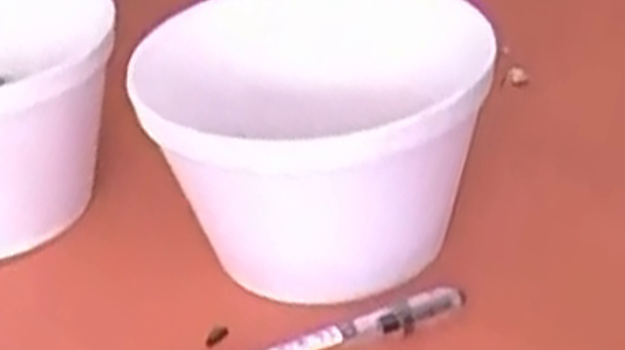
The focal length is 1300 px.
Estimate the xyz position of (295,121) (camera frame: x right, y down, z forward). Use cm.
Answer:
(-0.6, -1.9, 45.8)

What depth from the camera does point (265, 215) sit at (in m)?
0.439

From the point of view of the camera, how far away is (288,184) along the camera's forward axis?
1.390 ft

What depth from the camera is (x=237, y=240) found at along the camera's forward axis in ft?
1.488

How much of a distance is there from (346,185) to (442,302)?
0.186 feet

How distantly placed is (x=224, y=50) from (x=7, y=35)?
0.119 metres

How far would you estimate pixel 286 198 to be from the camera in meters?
0.430

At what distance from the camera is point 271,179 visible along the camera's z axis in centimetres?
42.4

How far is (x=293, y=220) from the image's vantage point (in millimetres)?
436

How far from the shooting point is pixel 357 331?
43.6 cm

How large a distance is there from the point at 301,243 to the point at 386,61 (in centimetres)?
6.9

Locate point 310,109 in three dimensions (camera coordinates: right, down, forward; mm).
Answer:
(-1, -23, 457)

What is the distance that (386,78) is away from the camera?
1.457 feet

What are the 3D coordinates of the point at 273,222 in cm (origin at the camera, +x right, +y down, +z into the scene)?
(-1.3, 1.6, 43.9)

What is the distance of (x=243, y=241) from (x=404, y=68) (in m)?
0.082

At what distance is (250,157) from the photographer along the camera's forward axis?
1.376ft
